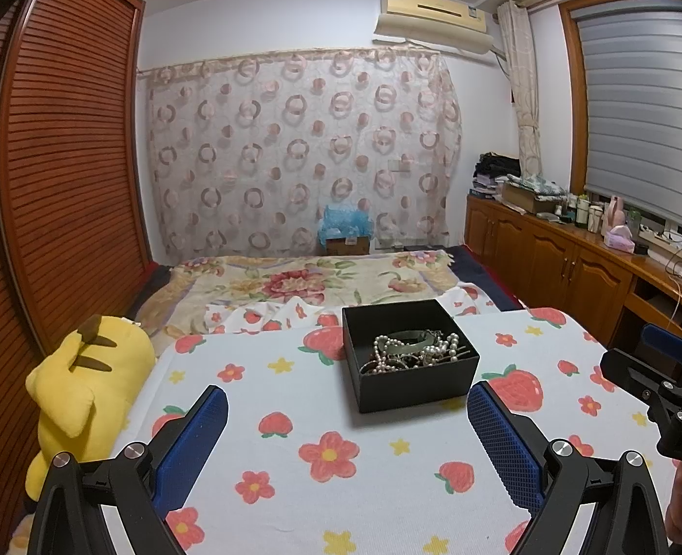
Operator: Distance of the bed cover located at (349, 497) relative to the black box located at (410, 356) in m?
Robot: 0.18 m.
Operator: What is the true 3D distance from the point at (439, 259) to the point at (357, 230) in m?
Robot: 0.76 m.
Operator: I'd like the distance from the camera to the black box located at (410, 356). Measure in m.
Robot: 0.34 m.
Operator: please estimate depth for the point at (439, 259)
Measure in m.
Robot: 1.47 m.
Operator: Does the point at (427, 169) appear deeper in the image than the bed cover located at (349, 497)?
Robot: Yes.
